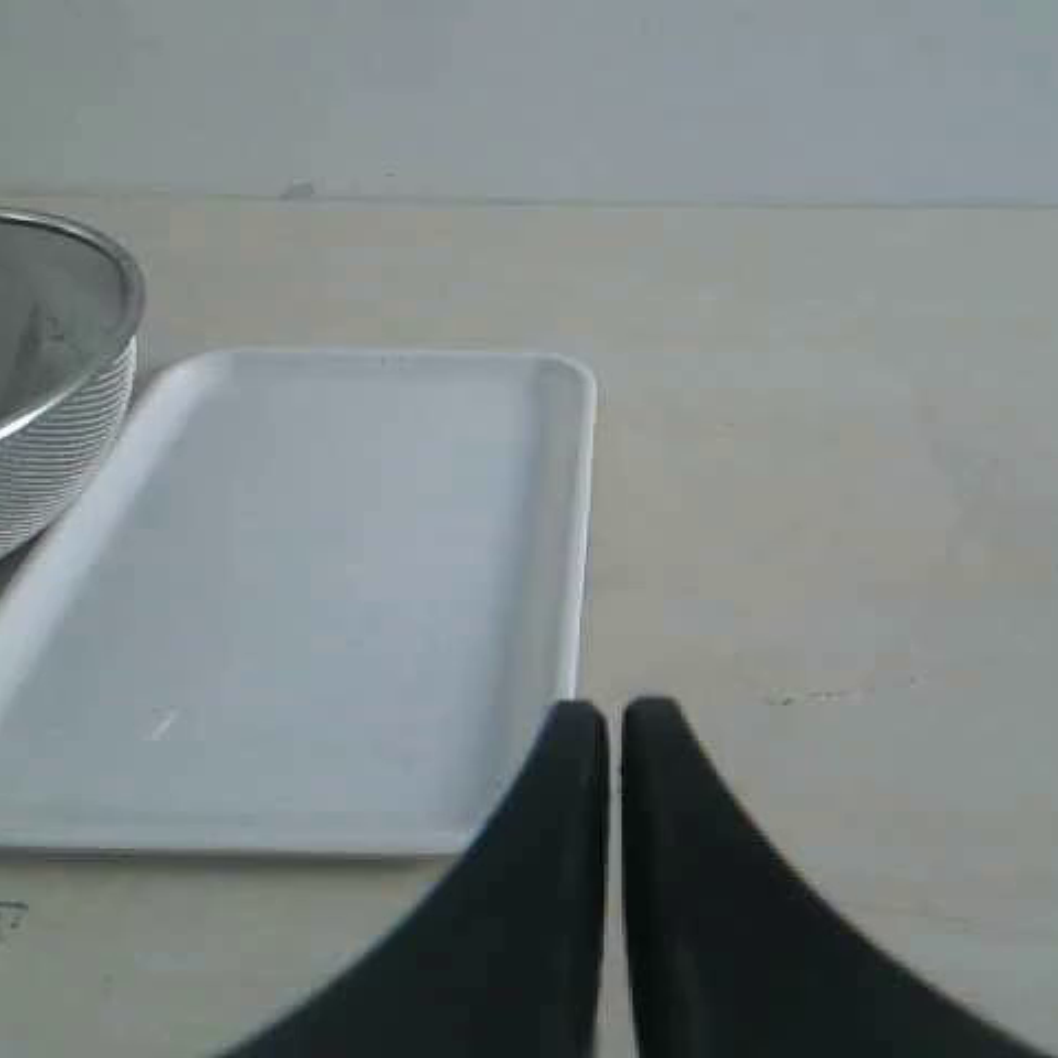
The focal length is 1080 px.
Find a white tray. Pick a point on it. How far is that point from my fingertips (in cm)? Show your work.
Where the fingertips would meet: at (620, 770), depth: about 12.0 cm
White tray: at (300, 585), depth: about 38.2 cm
Forward = object depth - fingertip depth = 38.2 - 12.0 = 26.2 cm
Right of the fingertips: about -11.3 cm
Down from the fingertips: about 0.4 cm
Distance = sqrt(forward^2 + right^2 + down^2) = sqrt(26.2^2 + (-11.3)^2 + 0.4^2) = 28.5 cm
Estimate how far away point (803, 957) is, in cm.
6.9
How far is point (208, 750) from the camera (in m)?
0.33
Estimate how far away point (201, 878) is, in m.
0.29
